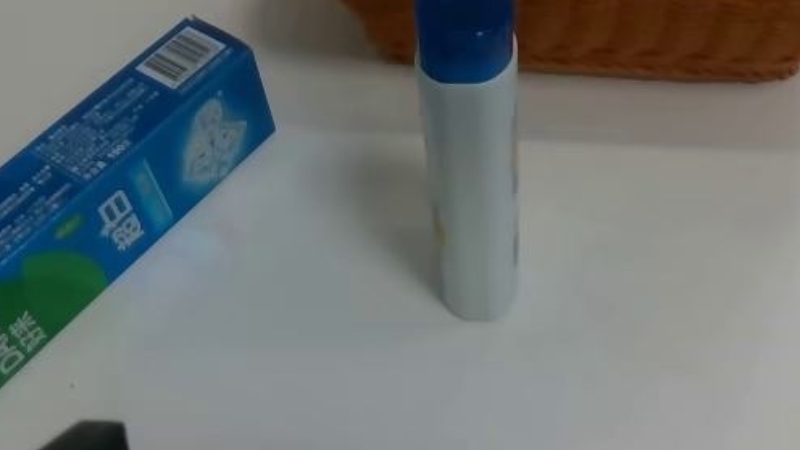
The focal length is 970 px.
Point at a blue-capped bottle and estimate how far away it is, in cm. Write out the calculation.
Location: (470, 149)
Edges: (425, 140), (517, 137)
Size in the image = sqrt((517 - 425)**2 + (140 - 137)**2) = 92 px
Real size ~ 3.2 cm
Distance = focal length * real size / size in the image = 970 * 3.2 / 92 = 33.7 cm
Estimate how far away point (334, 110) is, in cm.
49.8
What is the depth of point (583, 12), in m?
0.442
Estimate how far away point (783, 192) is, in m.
0.448
